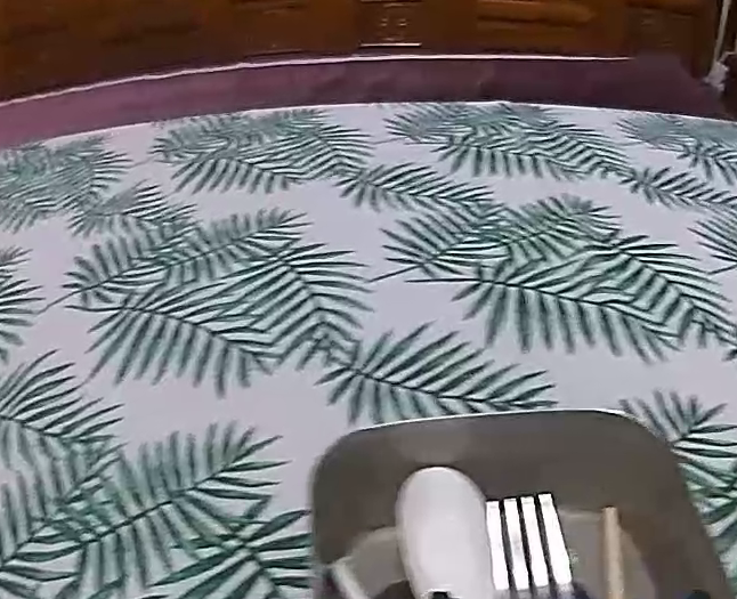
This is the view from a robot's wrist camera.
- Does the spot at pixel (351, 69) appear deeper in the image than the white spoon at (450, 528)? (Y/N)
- Y
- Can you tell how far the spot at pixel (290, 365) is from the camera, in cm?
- 35.1 centimetres
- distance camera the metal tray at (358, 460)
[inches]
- 9.3 inches
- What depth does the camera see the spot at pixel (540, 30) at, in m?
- 1.203 metres
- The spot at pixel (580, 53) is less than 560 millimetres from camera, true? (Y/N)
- N
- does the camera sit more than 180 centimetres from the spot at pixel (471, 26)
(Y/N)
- N
